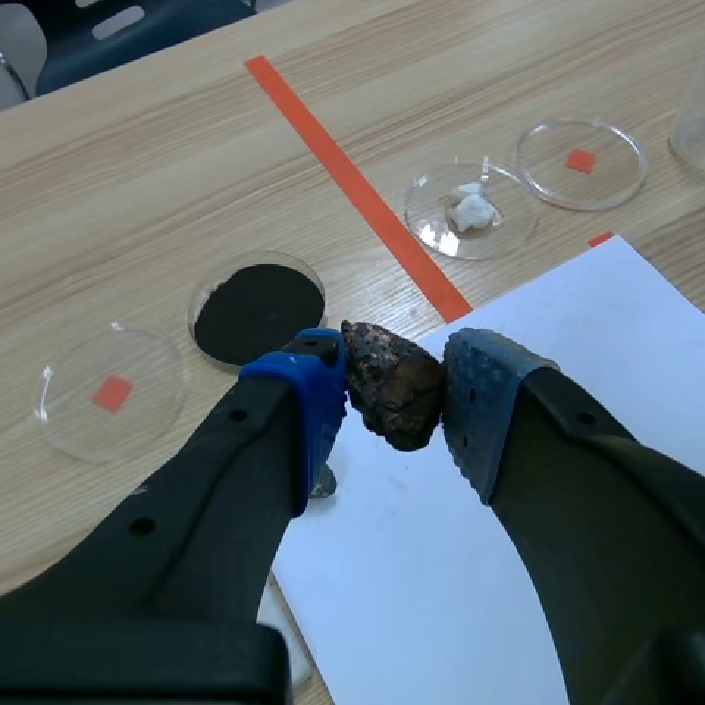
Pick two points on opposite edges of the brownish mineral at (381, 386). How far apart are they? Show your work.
Real size: about 2.2 cm
Edge pixels: (347, 386), (444, 386)
Apparent size = 444 - 347 = 97 px
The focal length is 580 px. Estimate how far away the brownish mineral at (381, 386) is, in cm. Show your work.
Depth = focal length * real size / apparent size = 580 * 2.2 / 97 = 13.2 cm
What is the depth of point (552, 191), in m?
0.409
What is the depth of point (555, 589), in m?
0.097
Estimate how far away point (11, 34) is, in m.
0.961
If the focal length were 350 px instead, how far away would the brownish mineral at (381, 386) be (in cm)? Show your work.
Depth = focal length * real size / apparent size = 350 * 2.2 / 97 = 7.9 cm
